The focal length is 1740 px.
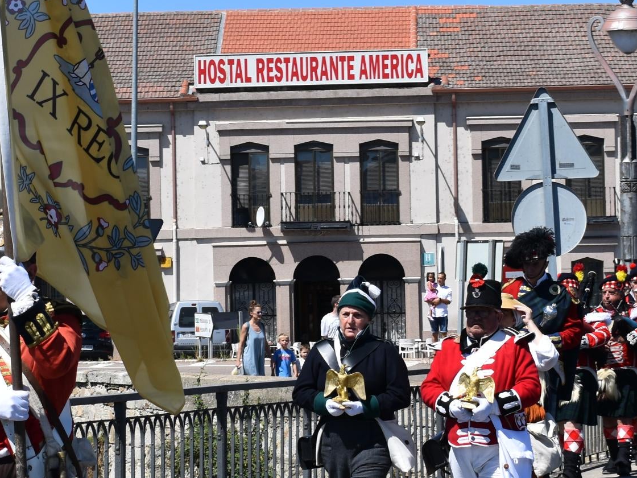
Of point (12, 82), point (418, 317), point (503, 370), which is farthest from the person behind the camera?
point (418, 317)

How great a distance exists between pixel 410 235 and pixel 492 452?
43775mm

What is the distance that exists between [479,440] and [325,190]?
145 ft

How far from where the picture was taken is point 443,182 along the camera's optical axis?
176 ft

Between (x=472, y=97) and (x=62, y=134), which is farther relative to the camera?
(x=472, y=97)

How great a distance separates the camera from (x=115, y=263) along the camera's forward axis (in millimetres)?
7269

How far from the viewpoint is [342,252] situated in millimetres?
53708

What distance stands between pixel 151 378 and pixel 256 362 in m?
26.2

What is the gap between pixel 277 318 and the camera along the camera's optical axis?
53.8 metres

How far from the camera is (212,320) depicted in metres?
42.6

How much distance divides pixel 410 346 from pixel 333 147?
8100 millimetres

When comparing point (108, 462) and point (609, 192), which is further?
point (609, 192)

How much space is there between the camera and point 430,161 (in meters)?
53.7

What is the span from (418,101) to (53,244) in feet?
154

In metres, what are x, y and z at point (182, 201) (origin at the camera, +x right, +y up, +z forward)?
(-4.22, 1.17, 53.83)

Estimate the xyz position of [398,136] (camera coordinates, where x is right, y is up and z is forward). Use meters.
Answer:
(2.45, 3.14, 53.69)

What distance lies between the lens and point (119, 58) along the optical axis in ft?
179

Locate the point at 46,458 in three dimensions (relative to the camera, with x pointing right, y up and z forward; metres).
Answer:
(-1.03, -0.83, 6.56)

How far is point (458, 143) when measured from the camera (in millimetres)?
53674

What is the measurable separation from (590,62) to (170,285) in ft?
48.7

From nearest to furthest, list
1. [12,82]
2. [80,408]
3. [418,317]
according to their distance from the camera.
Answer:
[12,82] < [80,408] < [418,317]

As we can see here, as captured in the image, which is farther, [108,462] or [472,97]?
[472,97]

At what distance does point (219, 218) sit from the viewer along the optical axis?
176 ft
